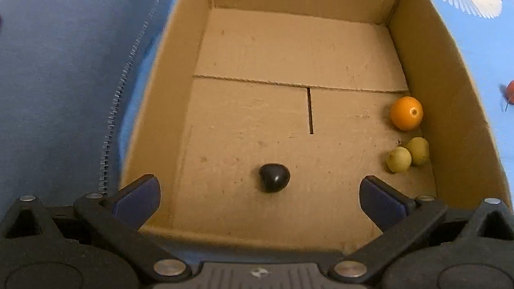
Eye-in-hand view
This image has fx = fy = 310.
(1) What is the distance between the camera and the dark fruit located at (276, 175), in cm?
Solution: That's 26.7 cm.
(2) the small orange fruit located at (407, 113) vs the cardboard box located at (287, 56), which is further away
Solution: The cardboard box is deeper.
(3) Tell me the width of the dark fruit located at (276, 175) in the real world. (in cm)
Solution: 2.6 cm
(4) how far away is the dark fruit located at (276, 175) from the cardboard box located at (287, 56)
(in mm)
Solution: approx 169 mm
